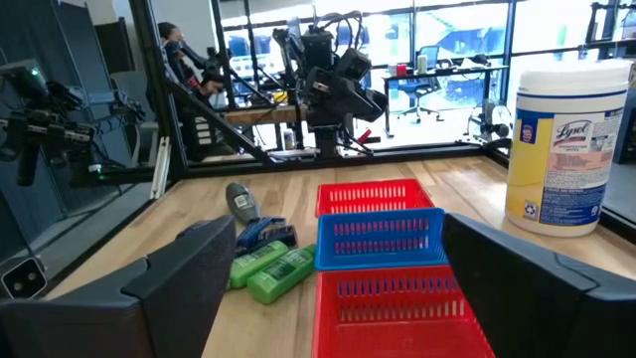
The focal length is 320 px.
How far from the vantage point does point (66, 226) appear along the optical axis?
2591 millimetres

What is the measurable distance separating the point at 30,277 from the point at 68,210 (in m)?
2.810

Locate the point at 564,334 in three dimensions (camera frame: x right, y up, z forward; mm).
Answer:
(48, -30, 62)

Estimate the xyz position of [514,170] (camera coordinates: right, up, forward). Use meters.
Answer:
(0.269, 0.011, 0.437)

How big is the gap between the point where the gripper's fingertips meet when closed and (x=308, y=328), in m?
0.243

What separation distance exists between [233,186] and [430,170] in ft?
1.355

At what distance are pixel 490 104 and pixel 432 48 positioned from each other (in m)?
0.989

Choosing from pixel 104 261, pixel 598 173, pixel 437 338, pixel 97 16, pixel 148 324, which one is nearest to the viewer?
pixel 148 324

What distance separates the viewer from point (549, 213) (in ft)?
1.338

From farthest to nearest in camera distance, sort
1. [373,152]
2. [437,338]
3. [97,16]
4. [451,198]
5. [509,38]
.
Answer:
[509,38], [97,16], [373,152], [451,198], [437,338]

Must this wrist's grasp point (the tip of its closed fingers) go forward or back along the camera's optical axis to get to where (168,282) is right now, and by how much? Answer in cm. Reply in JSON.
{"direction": "back", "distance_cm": 4.3}

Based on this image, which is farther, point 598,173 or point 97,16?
point 97,16

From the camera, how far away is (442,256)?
0.394 metres

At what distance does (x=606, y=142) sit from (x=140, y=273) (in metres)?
0.481

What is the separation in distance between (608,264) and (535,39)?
15.208 feet

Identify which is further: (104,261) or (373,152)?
(373,152)

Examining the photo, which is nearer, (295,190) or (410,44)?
(295,190)

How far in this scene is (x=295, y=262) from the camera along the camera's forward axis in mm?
380

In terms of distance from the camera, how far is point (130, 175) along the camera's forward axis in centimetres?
80.2

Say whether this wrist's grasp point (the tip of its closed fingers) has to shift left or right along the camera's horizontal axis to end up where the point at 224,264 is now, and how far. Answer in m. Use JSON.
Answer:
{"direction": "left", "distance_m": 0.038}

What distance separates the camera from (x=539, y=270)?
0.222 ft

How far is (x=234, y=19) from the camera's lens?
3864 millimetres

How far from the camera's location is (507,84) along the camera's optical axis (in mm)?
4071

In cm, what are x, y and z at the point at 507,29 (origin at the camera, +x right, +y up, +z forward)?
(232.3, 181.7, 390.1)

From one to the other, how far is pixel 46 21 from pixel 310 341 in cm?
349.9

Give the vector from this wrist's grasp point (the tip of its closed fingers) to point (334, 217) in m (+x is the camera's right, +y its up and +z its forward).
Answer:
(0.012, -0.030, 0.301)

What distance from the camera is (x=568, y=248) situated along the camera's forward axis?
39.5 centimetres
